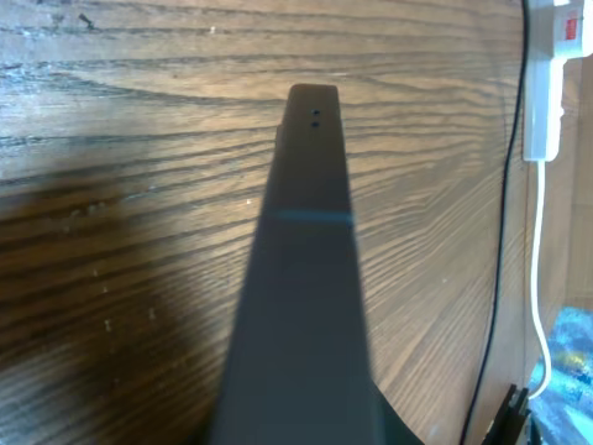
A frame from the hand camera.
**Is the distance from the camera to the surface at (69, 281) smaller than the distance from the camera to the surface at (586, 388)? Answer yes or no.**
yes

**Quick one: depth of the surface at (163, 127)? Use a full sentence.**
From where the picture was taken, the surface at (163, 127) is about 11.7 cm away.

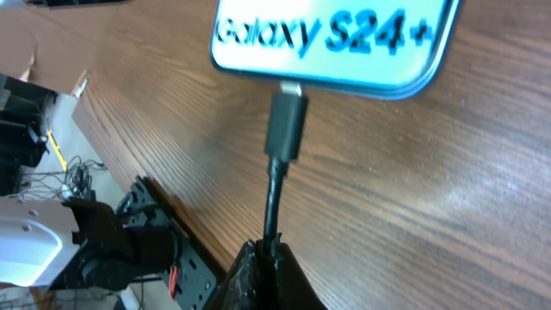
**Is the distance from the camera to the surface at (21, 257) smaller than the distance from the camera to the surface at (185, 15)? Answer yes or no.**
yes

**Quick one: depth of the surface at (256, 61)? Use a full sentence.**
From where the picture was taken, the surface at (256, 61) is about 8.5 cm away.

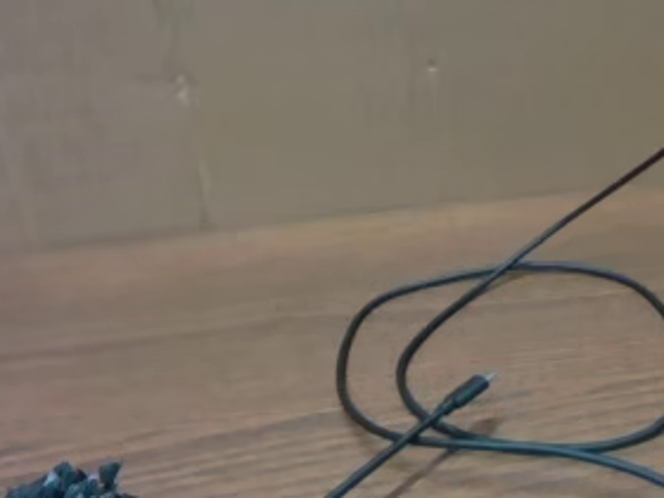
**Is the distance from the camera to the surface at (333, 22) smaller than the distance from the camera to the surface at (133, 224)? Answer yes or no.**
yes

**Quick one: depth of the surface at (454, 243)? Use a full sentence.**
From where the picture was taken, the surface at (454, 243) is about 56.0 cm away.

